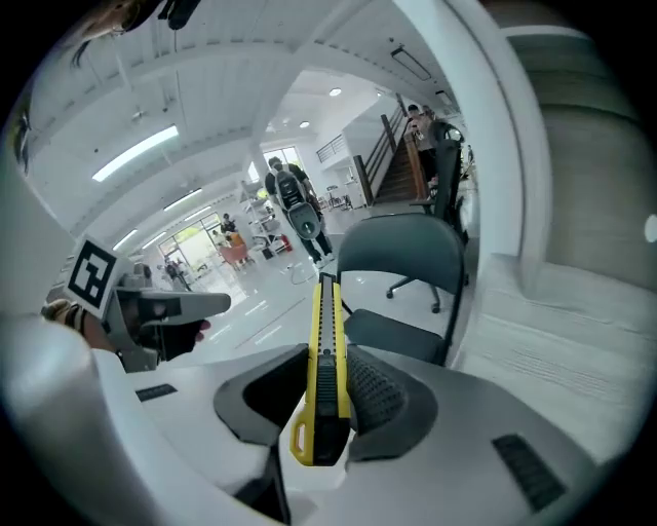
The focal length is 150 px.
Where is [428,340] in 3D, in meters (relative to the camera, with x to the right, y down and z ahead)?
(0.323, 0.241, 0.428)

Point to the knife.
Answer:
(325, 349)

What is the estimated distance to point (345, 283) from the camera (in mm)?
1617

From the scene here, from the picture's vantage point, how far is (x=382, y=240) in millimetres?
451

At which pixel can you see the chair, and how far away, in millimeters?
(400, 258), 413 millimeters

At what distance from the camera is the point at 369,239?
487mm

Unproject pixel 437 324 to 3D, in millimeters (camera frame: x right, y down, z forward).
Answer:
(682, 361, 829)

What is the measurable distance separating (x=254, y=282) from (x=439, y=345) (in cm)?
281.5

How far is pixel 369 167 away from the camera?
11.573 feet

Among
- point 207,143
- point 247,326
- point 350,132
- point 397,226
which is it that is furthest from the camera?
point 350,132

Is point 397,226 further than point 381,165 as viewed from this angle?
No

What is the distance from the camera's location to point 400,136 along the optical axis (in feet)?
12.876

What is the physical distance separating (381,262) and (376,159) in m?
4.353

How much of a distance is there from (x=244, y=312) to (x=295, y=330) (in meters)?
0.996

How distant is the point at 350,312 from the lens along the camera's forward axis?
68.4cm

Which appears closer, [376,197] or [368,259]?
[368,259]

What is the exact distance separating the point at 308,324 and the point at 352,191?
12.368ft

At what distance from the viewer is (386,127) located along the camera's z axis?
3610 mm

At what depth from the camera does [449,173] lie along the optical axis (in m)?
0.570
